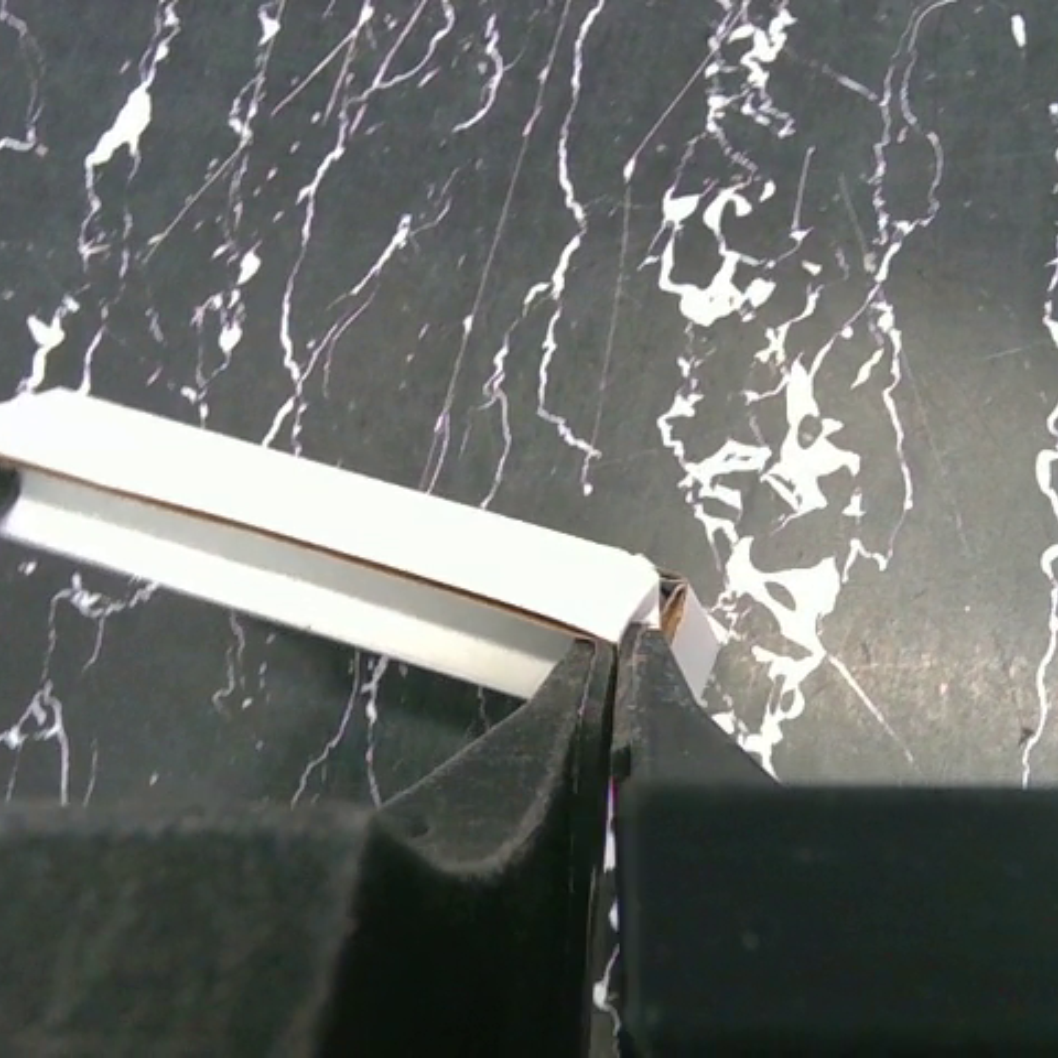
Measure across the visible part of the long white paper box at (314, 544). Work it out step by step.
True size ~ 2.8 cm
Endpoints: (291, 625), (336, 471)
Apparent size = sqrt((336 - 291)**2 + (625 - 471)**2) = 160 px
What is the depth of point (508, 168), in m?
0.271
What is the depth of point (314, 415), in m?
0.258
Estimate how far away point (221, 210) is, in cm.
27.7
